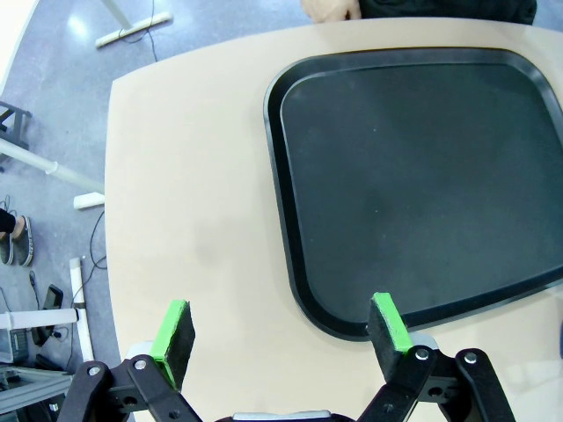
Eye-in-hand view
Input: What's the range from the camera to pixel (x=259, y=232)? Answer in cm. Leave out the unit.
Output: 28.1
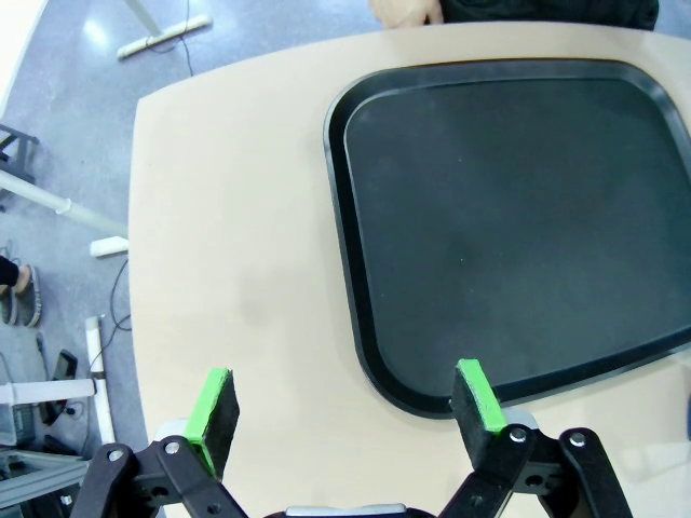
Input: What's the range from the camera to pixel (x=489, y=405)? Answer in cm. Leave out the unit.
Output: 10.4
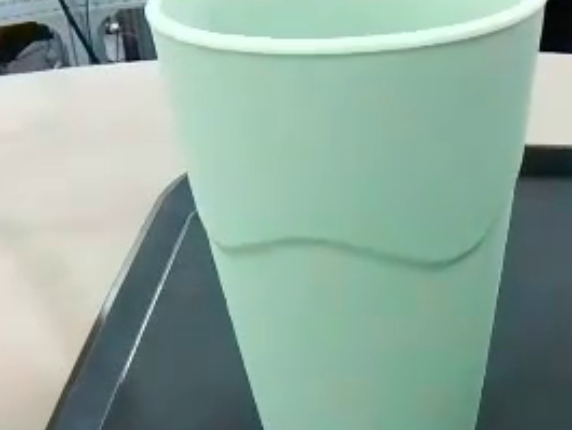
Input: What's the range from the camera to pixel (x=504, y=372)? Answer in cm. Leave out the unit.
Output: 27.9
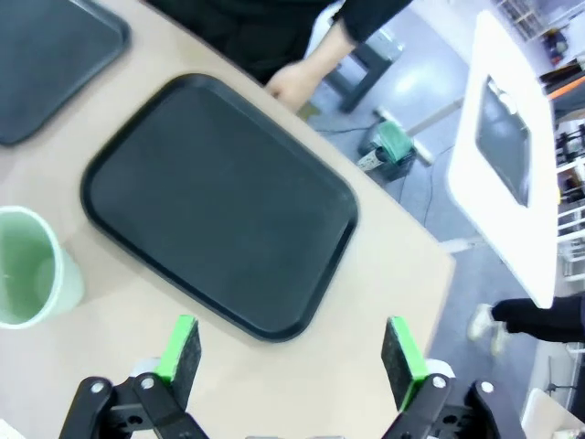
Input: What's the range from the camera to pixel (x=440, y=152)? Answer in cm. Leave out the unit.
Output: 204.2
